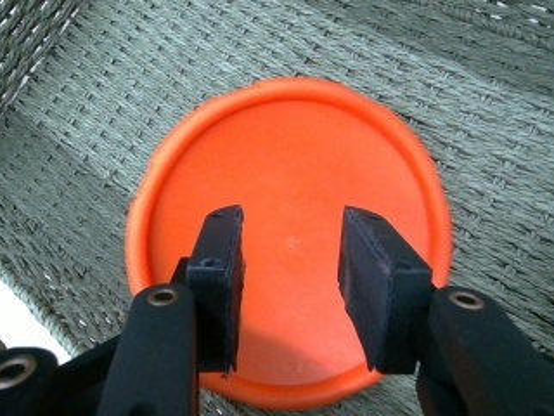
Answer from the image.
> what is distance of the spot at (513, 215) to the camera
about 19.2 centimetres
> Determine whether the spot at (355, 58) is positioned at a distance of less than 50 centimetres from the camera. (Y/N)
Y
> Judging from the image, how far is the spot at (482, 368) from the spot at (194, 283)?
about 4.9 centimetres
